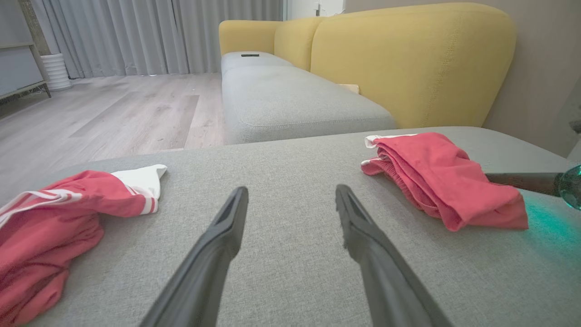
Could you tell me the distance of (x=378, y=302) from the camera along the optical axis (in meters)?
0.061

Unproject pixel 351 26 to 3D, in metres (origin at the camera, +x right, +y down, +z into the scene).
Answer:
(0.299, -0.731, 1.080)

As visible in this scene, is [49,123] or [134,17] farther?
[134,17]

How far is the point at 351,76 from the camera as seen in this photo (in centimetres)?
109.3

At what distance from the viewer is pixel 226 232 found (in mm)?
78

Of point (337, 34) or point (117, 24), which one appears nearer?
point (337, 34)

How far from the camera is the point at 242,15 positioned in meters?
3.122

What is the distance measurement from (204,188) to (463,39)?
79.2 centimetres

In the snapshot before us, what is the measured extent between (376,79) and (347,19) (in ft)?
1.570

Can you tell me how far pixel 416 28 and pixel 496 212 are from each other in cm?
72.9

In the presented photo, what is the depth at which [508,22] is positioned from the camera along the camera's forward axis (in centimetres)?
61.7

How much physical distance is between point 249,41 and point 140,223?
2820 mm

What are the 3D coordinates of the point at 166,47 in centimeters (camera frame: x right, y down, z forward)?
(-175.8, -178.8, 305.7)

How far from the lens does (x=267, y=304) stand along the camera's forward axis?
7.09 inches

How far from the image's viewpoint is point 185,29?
9.930ft

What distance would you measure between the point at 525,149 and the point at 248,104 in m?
0.739

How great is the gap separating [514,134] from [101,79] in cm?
409.7

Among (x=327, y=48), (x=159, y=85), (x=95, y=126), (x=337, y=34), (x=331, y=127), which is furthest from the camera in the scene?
(x=159, y=85)

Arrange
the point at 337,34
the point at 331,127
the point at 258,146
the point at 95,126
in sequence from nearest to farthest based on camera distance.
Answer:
the point at 258,146, the point at 331,127, the point at 337,34, the point at 95,126

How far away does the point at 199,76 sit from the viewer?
3.079m

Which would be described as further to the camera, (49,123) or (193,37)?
(193,37)

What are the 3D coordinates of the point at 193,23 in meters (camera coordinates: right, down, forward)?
(-1.355, -2.094, 3.016)

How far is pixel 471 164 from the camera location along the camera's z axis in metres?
0.276
